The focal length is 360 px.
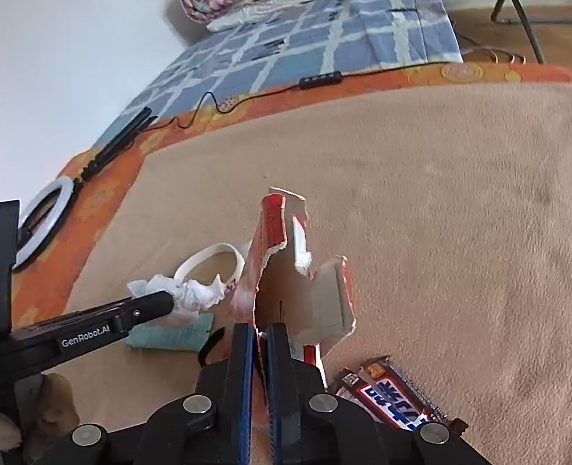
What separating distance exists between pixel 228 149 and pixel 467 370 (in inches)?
14.95

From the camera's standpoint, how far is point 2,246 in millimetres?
144

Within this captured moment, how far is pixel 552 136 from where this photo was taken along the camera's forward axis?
0.894 ft

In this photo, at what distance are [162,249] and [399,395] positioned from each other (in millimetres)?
293

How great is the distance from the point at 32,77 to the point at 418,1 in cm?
101.5

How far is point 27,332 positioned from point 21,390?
0.140ft

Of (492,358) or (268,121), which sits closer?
(492,358)

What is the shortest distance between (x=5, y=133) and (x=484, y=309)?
100.8 centimetres

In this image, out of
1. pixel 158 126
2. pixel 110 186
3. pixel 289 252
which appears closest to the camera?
pixel 289 252

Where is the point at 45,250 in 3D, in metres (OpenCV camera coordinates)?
(-0.446, 0.032, 0.556)

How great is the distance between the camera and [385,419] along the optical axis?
0.594 feet

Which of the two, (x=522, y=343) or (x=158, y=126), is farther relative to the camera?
(x=158, y=126)

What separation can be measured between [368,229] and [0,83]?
95.3cm

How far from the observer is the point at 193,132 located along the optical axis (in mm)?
571

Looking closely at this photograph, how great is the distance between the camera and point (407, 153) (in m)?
0.33

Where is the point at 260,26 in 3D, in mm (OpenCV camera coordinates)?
(-72, -658, 1006)

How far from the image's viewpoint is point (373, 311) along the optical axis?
24.5 cm

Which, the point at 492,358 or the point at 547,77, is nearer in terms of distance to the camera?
the point at 492,358

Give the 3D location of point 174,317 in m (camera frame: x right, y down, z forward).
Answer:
(-0.094, 0.072, 0.287)

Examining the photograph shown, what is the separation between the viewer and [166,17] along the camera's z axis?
3.844 feet

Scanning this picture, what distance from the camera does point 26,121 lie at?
0.73 meters

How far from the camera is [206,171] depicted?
0.45 metres

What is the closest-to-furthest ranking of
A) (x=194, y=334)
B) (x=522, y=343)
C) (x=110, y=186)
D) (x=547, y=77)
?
1. (x=522, y=343)
2. (x=194, y=334)
3. (x=547, y=77)
4. (x=110, y=186)
